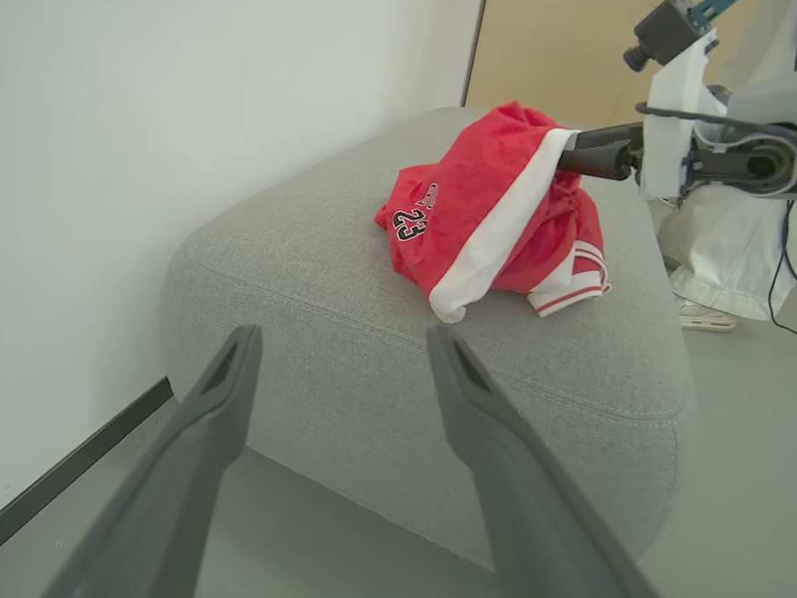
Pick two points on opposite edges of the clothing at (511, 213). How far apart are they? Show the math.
Actual size ≈ 16.5 cm
Endpoints: (389, 245), (586, 194)
Size in the image = sqrt((586 - 389)^2 + (245 - 194)^2) = 203 px
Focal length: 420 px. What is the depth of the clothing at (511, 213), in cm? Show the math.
Depth = focal length * actual size / size in the image = 420 * 16.5 / 203 = 34.1 cm
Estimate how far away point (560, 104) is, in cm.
135.8
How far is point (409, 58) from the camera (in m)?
1.06
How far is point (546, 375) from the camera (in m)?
0.32
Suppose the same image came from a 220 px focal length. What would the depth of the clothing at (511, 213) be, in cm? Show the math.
Depth = focal length * actual size / size in the image = 220 * 16.5 / 203 = 17.9 cm
